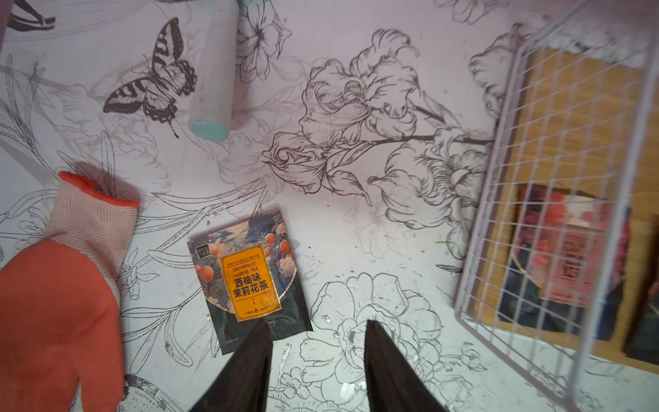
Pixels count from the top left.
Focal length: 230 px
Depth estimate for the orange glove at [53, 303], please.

18.1 cm

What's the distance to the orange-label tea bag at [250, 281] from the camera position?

18.0 cm

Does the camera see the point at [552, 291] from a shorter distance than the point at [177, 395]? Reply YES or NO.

YES

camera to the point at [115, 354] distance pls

17.9 cm

